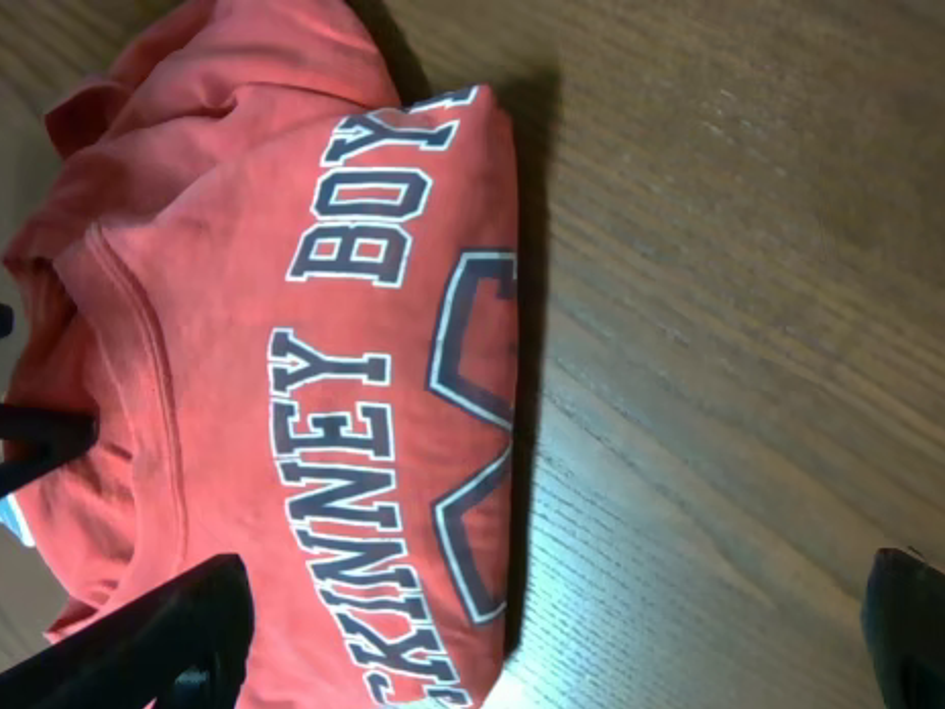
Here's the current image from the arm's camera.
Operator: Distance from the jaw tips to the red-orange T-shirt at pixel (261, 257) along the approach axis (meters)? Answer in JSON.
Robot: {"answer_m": 0.155}
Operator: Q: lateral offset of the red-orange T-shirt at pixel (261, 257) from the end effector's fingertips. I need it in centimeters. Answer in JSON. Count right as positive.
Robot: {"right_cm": -10.4}
